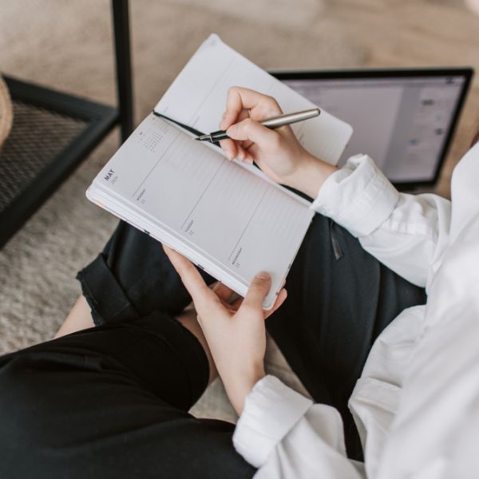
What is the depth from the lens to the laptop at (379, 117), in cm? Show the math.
Opposite edges: (272, 74), (474, 70)
Physical span across the view ≈ 37.3 cm
Apparent span = √((474 − 272)² + (74 − 70)²) = 202 px
Focal length ≈ 530 px
Distance from the camera = focal length × physical span / apparent span = 530 × 37.3 / 202 = 97.9 cm
